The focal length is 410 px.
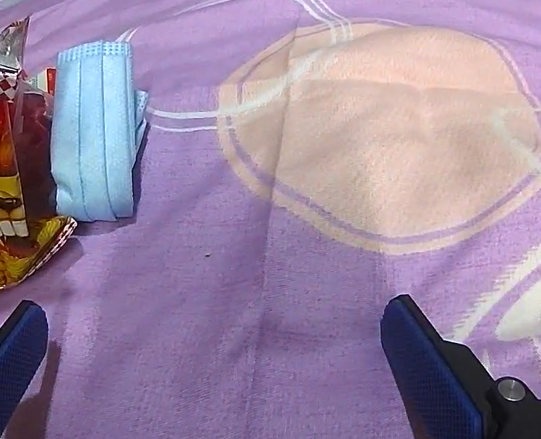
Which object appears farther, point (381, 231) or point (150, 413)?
point (381, 231)

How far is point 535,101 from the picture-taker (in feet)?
0.521

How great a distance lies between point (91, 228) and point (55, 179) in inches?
0.93

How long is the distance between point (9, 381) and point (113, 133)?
95mm

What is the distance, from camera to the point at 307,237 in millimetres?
130

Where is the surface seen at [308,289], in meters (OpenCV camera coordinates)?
(0.011, 0.020, 0.118)

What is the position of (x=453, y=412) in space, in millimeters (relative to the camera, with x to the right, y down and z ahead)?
(39, 40, 72)

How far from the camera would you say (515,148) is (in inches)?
5.55

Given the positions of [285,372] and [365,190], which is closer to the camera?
[285,372]

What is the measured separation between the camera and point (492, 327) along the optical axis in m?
0.101

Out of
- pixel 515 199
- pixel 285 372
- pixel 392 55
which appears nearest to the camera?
pixel 285 372

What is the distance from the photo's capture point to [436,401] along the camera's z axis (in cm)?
7.9

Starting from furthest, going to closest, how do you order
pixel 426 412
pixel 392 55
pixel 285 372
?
pixel 392 55 → pixel 285 372 → pixel 426 412

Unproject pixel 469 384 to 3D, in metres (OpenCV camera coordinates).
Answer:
(0.042, 0.034, 0.073)

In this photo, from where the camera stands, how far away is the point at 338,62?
0.190m

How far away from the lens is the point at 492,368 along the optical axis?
9.4cm

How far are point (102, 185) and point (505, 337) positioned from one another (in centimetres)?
14.1

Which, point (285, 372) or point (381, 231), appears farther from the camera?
point (381, 231)

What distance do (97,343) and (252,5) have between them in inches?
8.88

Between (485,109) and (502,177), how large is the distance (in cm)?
4.2

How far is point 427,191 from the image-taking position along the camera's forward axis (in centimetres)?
13.4

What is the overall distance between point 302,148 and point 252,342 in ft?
0.256

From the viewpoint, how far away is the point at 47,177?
0.135 m
